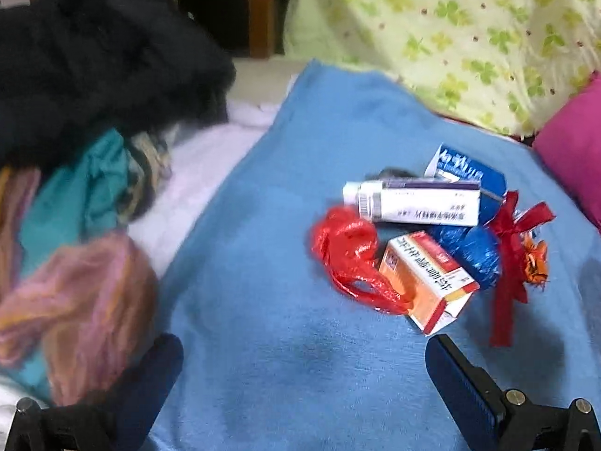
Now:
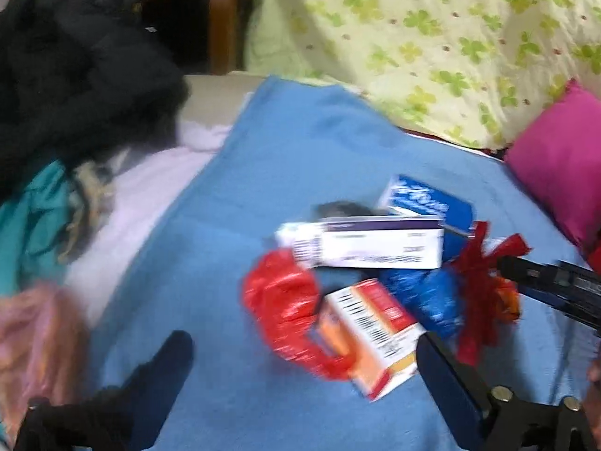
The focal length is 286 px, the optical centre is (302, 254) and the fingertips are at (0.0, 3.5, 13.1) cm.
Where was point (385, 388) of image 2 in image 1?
[438, 322]
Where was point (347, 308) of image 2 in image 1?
[405, 251]
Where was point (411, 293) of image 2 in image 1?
[455, 245]
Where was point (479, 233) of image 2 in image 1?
[511, 201]
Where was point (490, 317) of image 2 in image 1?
[521, 275]
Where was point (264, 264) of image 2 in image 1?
[329, 216]
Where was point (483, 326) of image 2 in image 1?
[516, 281]
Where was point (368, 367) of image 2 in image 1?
[425, 300]
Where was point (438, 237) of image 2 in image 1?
[477, 198]
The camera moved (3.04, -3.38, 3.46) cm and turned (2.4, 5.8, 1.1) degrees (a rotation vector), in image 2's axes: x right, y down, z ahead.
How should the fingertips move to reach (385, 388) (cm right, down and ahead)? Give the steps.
In image 1: (438, 322)
Lens distortion: too large to triangulate
Estimated depth ≈ 19.0 cm
Right of the camera ≈ 6.2 cm
Down from the camera ≈ 10.0 cm
From the fingertips = (right, down, depth) - fingertips = (6.2, 10.0, 19.0) - (0.0, 3.5, 13.1) = (6.2, 6.5, 5.9) cm
Would the fingertips close on that exact spot? no
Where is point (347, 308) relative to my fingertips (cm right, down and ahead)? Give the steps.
In image 1: (405, 251)
Lens distortion: small
Corrected for the turn = (405, 251) rotated by (-2.4, -5.8, -1.1) degrees = (373, 261)
Parallax in y = 261 - 308 = -47 px
Pixels from centre = 261 - 254 = 7 px
Depth = (focal length × move down - pixels from centre × move ahead) / parallax = (286 × (-3.38) - 7 × 3.46) / (-47) = (-966.68 - 24.22) / (-47) = -990.9 / (-47) = 21.1 cm
Right of the camera = (x - centre x) × depth / focal length = (347 - 302) × 21.1 / 286 = 3.3 cm
Down from the camera = (y - centre y) × depth / focal length = (308 - 254) × 21.1 / 286 = 4.0 cm
From the fingertips = (right, down, depth) - fingertips = (3.3, 4.0, 21.1) - (0.0, 3.5, 13.1) = (3.3, 0.5, 8.0) cm
Would the fingertips close on that exact spot? no
